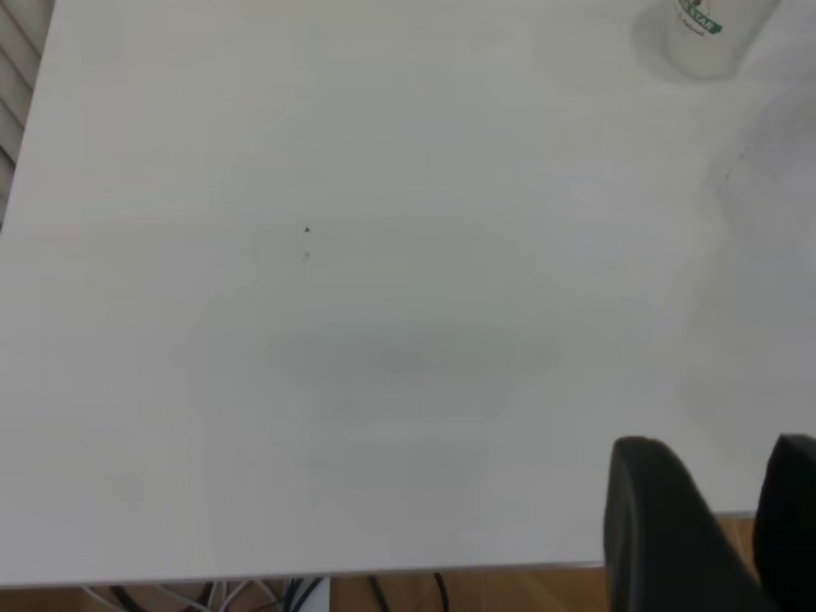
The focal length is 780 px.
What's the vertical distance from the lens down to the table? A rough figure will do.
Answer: The camera is at 48 cm.
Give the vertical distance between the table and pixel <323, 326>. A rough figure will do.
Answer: It's 0 cm up.
